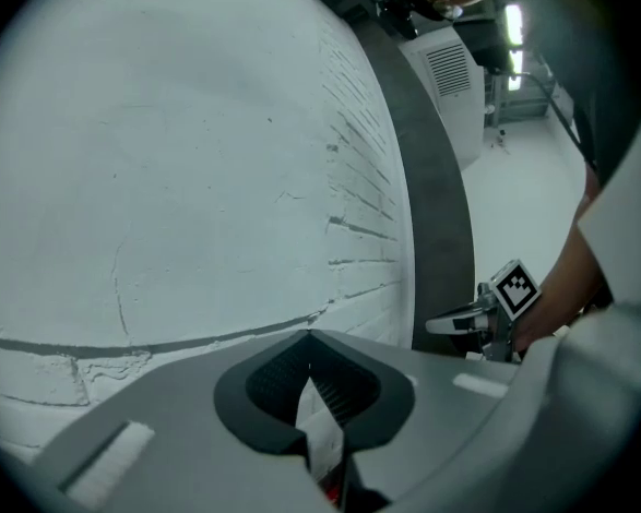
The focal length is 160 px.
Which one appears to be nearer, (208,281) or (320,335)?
(320,335)

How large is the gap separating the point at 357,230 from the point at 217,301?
25.5cm

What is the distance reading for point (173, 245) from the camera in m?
0.097

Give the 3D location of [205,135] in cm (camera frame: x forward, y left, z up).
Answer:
(11.2, 10.5, 11.2)

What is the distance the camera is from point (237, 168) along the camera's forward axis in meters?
0.138

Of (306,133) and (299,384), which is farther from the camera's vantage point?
(306,133)

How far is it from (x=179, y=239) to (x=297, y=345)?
11.5 centimetres

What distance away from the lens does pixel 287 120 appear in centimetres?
19.0

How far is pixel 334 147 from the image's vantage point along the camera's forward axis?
270 mm

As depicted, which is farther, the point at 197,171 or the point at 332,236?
the point at 332,236

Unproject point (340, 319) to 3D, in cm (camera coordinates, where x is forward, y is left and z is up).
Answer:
(24.8, -3.1, -9.9)

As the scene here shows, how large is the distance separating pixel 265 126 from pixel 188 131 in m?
0.095

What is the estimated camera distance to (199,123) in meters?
0.106

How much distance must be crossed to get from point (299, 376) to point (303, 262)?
12.6 centimetres

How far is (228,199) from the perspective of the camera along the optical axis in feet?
0.432

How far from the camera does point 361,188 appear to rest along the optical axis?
13.10 inches

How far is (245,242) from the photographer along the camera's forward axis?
143 mm

